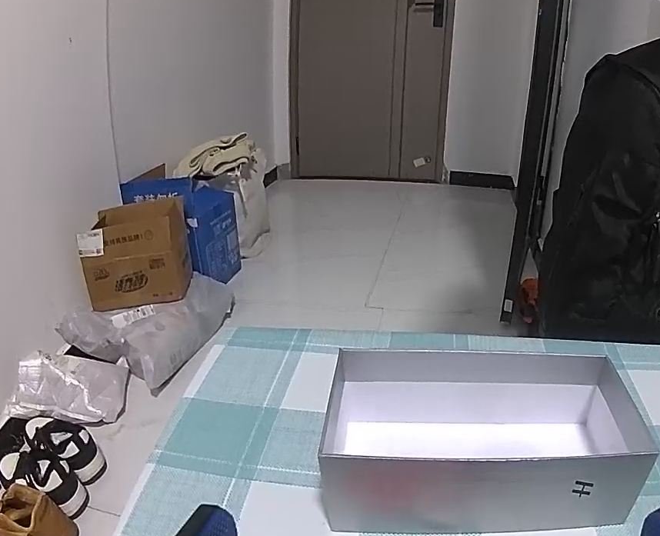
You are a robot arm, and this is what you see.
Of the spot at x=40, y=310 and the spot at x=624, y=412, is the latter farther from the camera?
no
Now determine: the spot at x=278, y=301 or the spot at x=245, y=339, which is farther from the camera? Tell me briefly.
The farther one is the spot at x=278, y=301.
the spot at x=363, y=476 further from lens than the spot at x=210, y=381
no
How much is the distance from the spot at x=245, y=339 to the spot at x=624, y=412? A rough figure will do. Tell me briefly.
~32 cm
